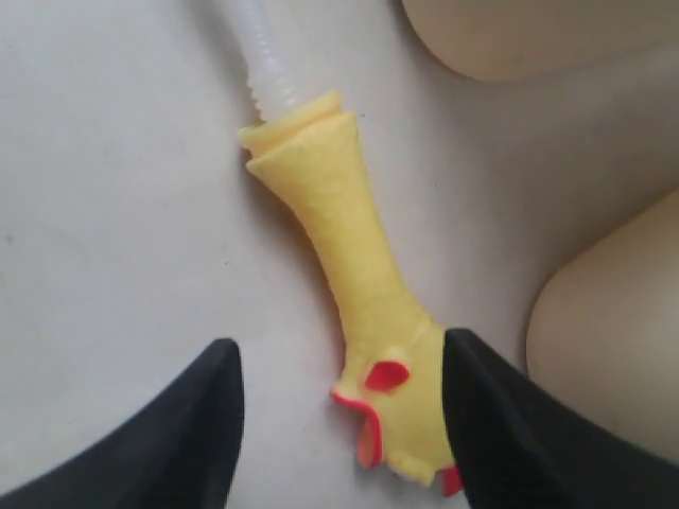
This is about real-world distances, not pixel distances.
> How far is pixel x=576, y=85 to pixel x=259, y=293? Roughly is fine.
7 inches.
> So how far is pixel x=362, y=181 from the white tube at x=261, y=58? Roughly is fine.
2 inches.
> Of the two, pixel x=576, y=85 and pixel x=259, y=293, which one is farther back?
Pixel x=576, y=85.
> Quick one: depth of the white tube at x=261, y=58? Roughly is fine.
7 inches.
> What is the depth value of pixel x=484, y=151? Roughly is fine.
9 inches.
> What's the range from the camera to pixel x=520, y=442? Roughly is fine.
3 inches.
